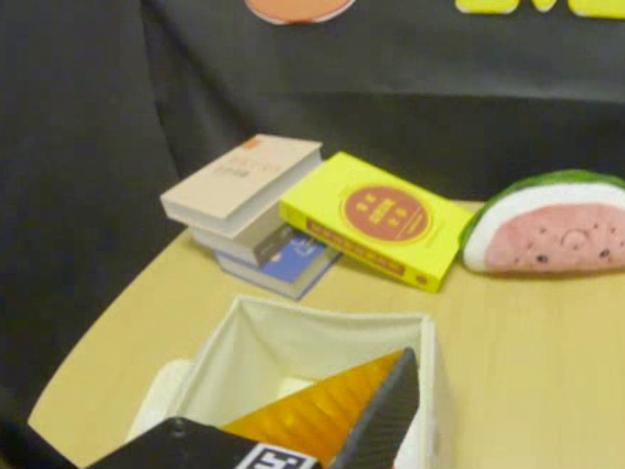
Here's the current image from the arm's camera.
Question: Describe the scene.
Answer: A light wooden table holds several books, a watermelon-slice plush and an open whitish bin. A gripper with orange and black parts reaches in from the bottom of the view. Dark fabric hangs behind the table, with some colourful shapes along the top.

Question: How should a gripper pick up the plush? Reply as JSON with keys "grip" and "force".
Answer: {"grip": "close the fingers around its soft body", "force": "gentle"}

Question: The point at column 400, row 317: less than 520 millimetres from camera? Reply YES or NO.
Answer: YES

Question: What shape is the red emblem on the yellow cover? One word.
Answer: Round

